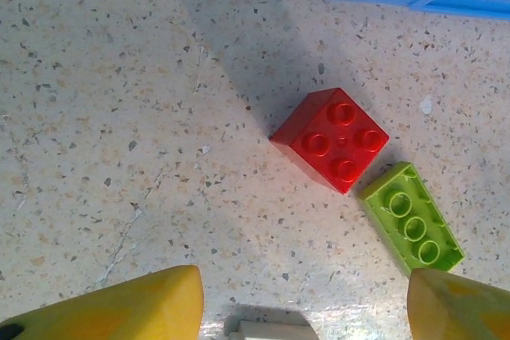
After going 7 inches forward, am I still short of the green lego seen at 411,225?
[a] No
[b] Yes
a
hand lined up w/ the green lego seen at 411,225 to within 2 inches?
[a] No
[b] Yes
a
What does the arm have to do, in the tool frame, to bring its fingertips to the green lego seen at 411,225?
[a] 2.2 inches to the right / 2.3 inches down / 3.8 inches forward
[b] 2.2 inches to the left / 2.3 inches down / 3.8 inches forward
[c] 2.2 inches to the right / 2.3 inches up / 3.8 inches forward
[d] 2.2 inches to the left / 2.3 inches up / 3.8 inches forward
a
